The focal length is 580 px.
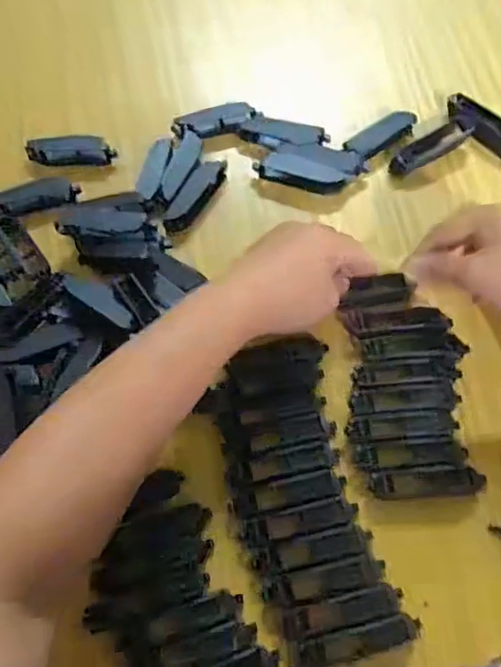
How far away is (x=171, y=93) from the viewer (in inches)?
20.92

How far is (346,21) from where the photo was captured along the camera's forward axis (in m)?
0.563

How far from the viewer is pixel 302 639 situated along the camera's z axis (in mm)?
340

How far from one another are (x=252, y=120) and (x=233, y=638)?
39.4 centimetres

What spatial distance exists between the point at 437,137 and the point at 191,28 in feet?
0.851

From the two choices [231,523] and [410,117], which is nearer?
[231,523]

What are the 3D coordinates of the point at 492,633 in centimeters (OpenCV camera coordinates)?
(14.3, 17.7, 34.4)

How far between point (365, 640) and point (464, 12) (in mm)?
539

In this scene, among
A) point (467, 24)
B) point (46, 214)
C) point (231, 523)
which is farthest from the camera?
point (467, 24)

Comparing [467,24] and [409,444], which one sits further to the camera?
[467,24]

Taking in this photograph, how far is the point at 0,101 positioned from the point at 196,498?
402mm

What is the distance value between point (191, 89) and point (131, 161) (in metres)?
0.099

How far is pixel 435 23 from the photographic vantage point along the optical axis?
55.3 centimetres

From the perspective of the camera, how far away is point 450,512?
0.374 m

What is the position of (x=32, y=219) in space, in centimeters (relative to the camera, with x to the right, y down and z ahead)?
(-17.3, -9.1, 45.2)

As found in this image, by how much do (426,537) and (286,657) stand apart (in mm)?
113

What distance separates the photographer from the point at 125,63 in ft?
1.778

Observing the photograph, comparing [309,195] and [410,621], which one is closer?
[410,621]

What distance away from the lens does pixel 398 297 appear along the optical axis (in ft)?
1.418

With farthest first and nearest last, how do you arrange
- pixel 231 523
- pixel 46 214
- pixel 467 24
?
pixel 467 24 → pixel 46 214 → pixel 231 523

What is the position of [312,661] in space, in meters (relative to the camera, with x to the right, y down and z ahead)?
(0.036, 0.192, 0.335)

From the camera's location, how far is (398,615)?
1.128 ft

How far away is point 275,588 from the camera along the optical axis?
35.1 cm
